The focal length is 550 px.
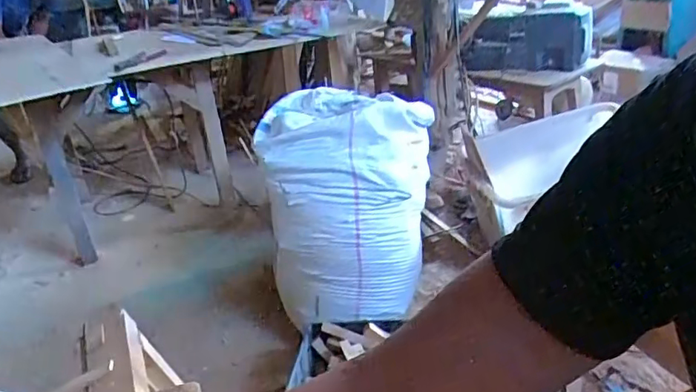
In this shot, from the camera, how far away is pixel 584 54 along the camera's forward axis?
2.065 meters

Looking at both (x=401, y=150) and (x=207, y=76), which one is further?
(x=207, y=76)

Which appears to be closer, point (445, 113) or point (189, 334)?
point (189, 334)

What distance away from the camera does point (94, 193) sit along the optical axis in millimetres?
2366

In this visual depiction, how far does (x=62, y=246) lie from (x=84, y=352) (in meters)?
1.383

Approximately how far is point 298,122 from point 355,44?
4.085 ft

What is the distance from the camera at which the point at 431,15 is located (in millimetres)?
1633

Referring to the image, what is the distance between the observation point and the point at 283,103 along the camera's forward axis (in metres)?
1.486

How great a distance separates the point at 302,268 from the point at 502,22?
119.5 cm

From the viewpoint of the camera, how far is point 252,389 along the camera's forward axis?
1.497 metres

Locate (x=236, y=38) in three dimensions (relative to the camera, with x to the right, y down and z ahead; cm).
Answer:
(-38.1, -53.6, 187.2)

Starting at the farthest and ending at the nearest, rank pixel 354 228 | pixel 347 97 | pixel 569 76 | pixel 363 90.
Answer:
pixel 363 90 > pixel 569 76 > pixel 347 97 > pixel 354 228

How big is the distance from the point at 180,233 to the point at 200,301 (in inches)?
17.76

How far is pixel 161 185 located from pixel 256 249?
2.646 feet

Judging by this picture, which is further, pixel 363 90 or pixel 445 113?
pixel 363 90

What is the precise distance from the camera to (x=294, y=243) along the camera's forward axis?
1.437m

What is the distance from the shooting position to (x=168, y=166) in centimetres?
266.2

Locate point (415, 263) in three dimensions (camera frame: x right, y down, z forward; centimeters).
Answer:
(19.3, 19.3, 157.3)

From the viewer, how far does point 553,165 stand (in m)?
1.945

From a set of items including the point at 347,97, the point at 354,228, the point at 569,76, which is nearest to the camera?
the point at 354,228

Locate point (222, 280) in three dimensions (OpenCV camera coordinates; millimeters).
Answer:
(-431, 290, 1888)

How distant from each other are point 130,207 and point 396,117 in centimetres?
146.3

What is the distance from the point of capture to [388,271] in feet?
5.028
